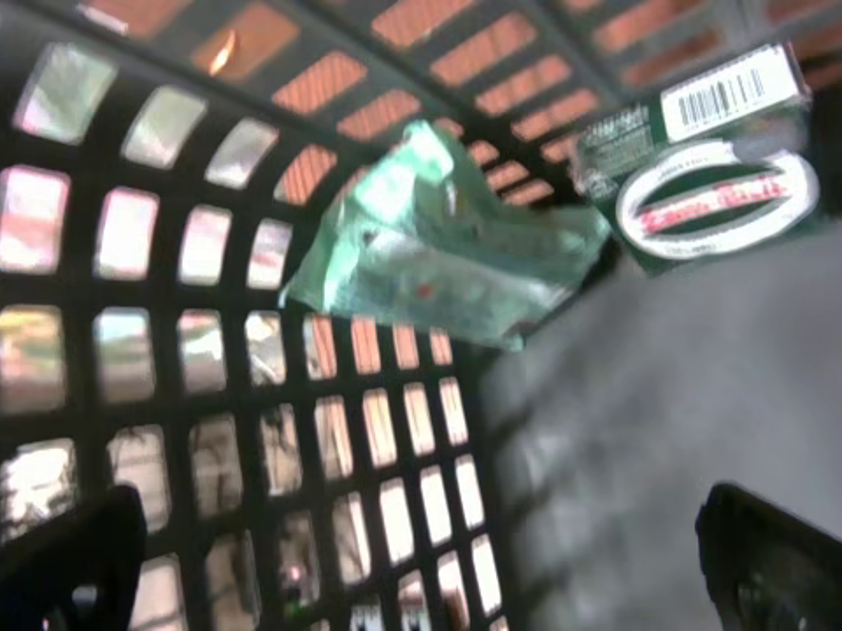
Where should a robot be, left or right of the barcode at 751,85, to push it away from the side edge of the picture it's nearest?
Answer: Right
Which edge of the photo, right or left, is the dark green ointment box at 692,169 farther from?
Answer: Left
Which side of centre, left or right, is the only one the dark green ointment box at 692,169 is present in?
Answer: Right
